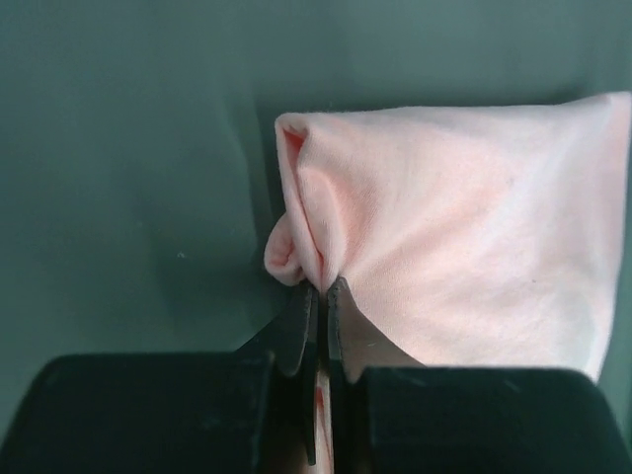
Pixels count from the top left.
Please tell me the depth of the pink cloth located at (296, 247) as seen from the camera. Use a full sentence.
Measured from the camera, the pink cloth located at (296, 247) is 130 millimeters away.
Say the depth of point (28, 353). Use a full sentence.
The estimated depth of point (28, 353) from the camera is 105 millimeters.
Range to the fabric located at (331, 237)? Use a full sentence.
Along the camera's viewing axis, the fabric located at (331, 237) is 129 millimeters out.
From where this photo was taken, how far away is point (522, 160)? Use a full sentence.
Point (522, 160) appears at a camera distance of 176 millimeters.
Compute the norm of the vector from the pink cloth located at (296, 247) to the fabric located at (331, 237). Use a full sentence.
Measured in 3D, the distance from the pink cloth located at (296, 247) to the fabric located at (331, 237) is 12 millimeters.
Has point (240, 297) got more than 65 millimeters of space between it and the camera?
Yes
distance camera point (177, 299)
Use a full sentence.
Measured from the camera, point (177, 299) is 124 millimeters away.
